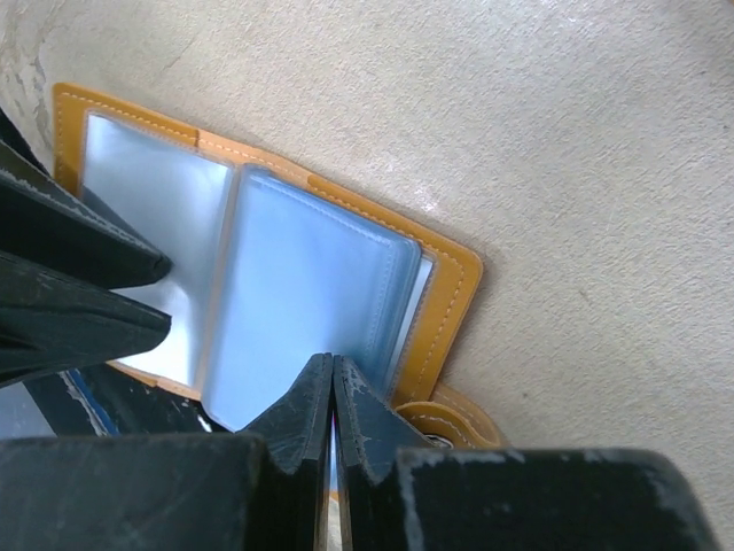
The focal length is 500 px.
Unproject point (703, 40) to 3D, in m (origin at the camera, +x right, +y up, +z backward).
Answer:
(0.066, 0.046, -0.101)

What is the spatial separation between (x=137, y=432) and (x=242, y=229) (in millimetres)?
132

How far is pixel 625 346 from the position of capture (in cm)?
12.0

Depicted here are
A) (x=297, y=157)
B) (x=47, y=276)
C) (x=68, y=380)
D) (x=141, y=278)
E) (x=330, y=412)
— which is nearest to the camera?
(x=330, y=412)

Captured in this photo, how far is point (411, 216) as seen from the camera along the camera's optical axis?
140mm

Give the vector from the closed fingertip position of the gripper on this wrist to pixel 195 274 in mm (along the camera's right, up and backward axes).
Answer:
(-52, 28, -29)

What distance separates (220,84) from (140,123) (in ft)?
0.116

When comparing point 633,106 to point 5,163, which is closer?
point 633,106

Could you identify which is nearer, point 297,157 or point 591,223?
point 591,223

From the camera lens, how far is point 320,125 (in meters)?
0.148

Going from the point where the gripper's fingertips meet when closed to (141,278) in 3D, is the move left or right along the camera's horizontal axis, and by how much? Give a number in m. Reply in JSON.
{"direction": "left", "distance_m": 0.071}

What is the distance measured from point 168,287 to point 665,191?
0.158 metres

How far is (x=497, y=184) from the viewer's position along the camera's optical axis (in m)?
0.127

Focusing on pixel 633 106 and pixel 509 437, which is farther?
pixel 509 437

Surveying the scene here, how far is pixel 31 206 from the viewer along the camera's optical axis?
0.144 meters

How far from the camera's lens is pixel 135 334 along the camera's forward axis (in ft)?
0.492

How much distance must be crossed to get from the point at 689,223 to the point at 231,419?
150 millimetres

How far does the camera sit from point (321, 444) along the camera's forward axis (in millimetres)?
78

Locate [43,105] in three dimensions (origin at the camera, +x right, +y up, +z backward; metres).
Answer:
(-0.146, 0.076, -0.215)

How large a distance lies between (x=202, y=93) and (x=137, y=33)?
0.038 m

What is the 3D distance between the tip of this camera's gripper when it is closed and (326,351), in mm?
7

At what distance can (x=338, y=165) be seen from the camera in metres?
0.148

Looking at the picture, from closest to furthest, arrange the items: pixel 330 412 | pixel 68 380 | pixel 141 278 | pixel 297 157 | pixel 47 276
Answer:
pixel 330 412 < pixel 47 276 < pixel 297 157 < pixel 141 278 < pixel 68 380

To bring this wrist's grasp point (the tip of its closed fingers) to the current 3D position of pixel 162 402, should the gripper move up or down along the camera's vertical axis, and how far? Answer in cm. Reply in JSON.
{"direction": "down", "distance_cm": 2.8}

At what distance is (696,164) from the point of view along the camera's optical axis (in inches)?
4.18

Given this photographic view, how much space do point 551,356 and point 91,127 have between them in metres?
0.176

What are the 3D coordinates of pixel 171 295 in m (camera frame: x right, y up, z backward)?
(-0.074, -0.008, -0.183)
